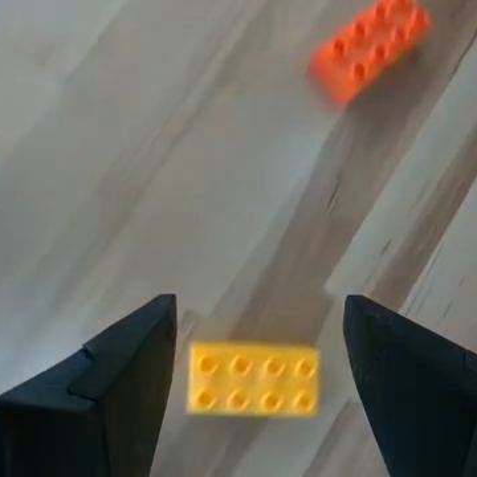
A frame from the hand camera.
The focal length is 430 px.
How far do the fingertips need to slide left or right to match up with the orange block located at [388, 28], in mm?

right 76 mm

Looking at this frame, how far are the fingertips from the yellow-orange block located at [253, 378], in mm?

approximately 108 mm

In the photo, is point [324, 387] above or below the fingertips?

below

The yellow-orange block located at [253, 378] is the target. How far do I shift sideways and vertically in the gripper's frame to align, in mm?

right 2 mm, down 77 mm

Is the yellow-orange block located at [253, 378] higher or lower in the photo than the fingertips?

lower

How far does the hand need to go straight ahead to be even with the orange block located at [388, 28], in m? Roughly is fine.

approximately 0.16 m

